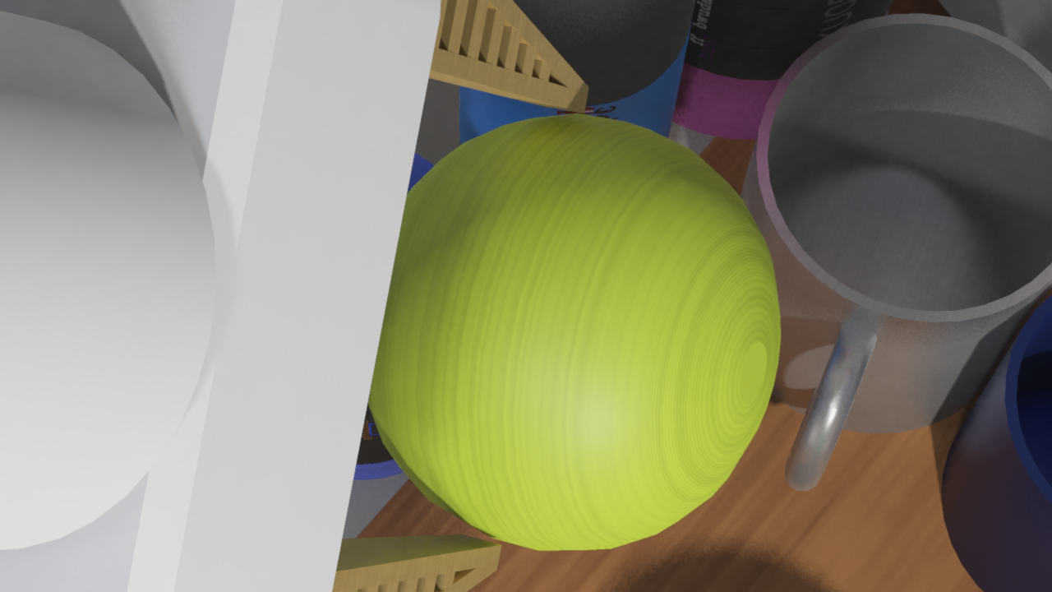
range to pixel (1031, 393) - 0.703 m
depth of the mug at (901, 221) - 0.722 m
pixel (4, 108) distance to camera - 0.258 m
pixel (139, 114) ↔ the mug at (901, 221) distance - 0.467 m
